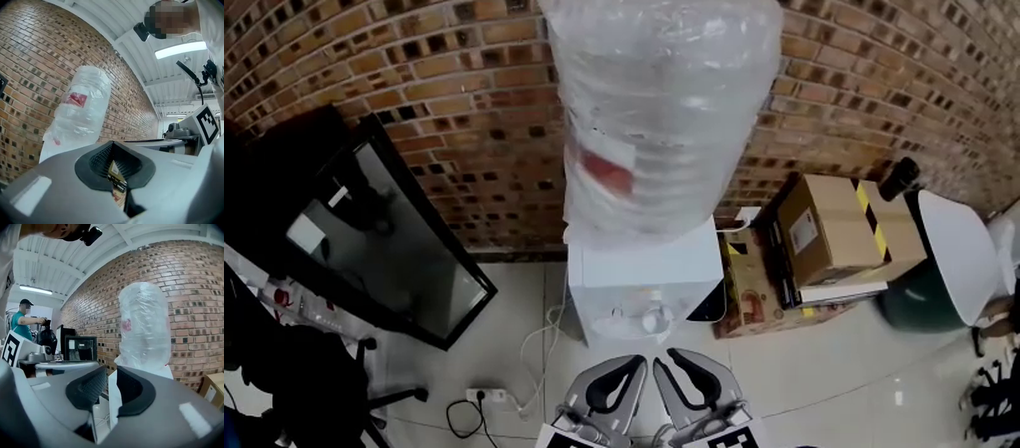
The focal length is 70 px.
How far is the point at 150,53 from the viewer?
117.6 centimetres

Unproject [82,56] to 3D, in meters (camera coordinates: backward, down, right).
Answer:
(-0.565, -0.622, -0.329)

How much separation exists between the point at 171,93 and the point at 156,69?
144.6 centimetres

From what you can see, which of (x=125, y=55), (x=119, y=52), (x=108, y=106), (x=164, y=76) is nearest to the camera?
(x=108, y=106)

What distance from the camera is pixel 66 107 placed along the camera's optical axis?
8.75 inches

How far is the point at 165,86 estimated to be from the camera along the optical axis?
6.564 ft

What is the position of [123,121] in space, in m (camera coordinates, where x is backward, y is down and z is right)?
(-1.049, 0.159, 0.180)

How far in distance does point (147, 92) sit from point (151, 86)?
26.3 cm

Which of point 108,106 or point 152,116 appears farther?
point 152,116

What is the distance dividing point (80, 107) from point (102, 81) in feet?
0.546

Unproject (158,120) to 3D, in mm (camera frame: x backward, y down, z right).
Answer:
(-4013, 572, 3224)

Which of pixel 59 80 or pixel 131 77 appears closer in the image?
pixel 59 80

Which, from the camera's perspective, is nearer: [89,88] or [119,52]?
[89,88]

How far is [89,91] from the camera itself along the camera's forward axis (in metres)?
0.265

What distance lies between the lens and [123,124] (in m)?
1.069

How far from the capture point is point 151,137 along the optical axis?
2584 mm

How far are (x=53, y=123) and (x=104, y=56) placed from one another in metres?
1.051

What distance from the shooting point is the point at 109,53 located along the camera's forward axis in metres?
0.864

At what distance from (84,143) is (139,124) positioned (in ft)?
5.019

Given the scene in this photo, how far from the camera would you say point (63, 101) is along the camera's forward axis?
244 millimetres

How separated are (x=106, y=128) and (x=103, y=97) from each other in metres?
0.565

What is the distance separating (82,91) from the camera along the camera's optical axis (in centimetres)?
25.4

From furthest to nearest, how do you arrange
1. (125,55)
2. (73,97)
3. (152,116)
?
1. (152,116)
2. (125,55)
3. (73,97)
